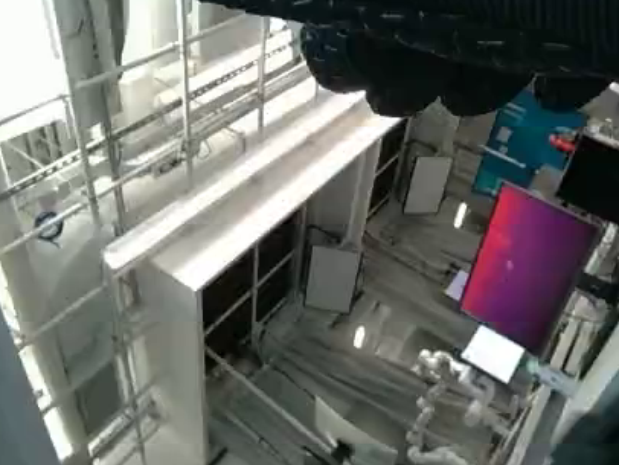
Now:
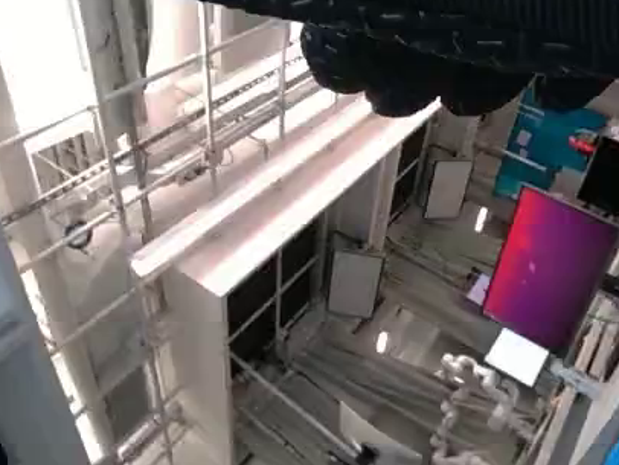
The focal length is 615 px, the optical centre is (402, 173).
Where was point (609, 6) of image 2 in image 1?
on the gripper
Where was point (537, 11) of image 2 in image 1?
on the gripper
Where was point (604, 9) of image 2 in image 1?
on the gripper
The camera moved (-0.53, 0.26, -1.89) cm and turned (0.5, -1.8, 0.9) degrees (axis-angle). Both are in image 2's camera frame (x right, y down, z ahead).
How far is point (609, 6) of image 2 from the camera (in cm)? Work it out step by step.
Same point in image 1: it moves with the camera, so can't triangulate
Depth ≈ 6.1 cm
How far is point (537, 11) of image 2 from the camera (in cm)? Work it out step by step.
Same point in image 1: it moves with the camera, so can't triangulate
Depth ≈ 6.4 cm
